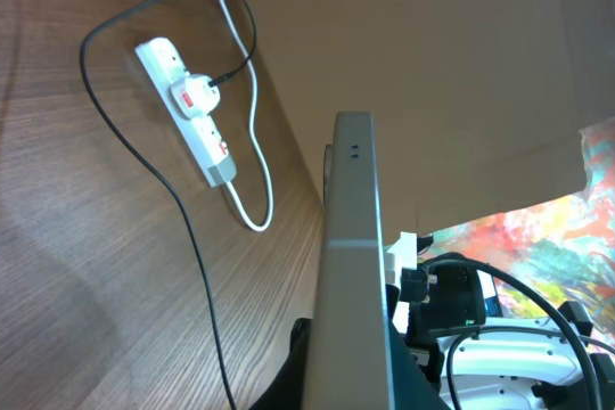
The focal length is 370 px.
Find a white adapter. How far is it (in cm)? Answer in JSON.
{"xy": [190, 97], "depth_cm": 45.8}
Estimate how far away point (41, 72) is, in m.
0.330
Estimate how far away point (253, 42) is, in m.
0.819
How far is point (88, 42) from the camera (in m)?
0.388
